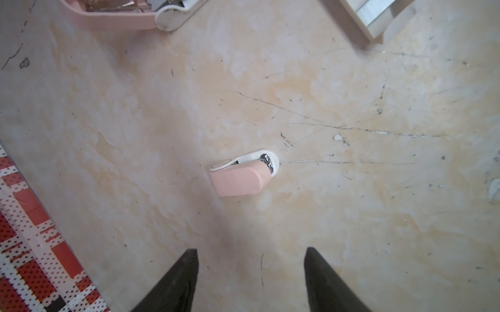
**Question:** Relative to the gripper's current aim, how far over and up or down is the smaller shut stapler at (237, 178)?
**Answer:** left: 0.012 metres; up: 0.006 metres

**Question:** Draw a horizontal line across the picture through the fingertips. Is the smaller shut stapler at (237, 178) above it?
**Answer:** yes

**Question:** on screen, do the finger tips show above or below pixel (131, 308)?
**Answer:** above

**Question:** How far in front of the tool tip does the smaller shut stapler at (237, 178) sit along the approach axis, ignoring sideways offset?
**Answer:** 0.060 metres

